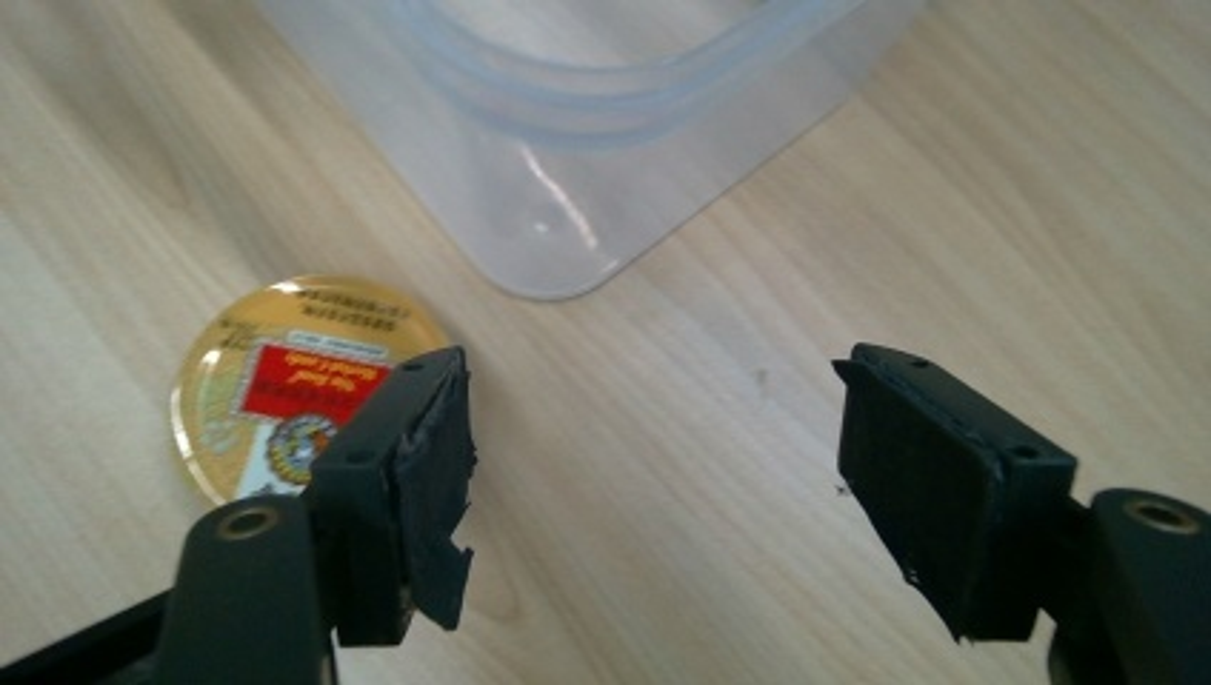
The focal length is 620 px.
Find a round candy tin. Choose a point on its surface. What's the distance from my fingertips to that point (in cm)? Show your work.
Where the fingertips would meet: at (653, 390), depth ≈ 11.2 cm
Round candy tin: at (295, 352), depth ≈ 15.5 cm
Ahead = object depth - fingertip depth = 15.5 - 11.2 = 4.3 cm
Right of the fingertips ≈ -8.6 cm
Down from the fingertips ≈ -0.6 cm
Distance = √(ahead² + right² + down²) = √(4.3² + (-8.6)² + (-0.6)²) = 9.6 cm
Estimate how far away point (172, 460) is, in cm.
16.7
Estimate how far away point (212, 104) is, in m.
0.20
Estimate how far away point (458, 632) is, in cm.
16.5
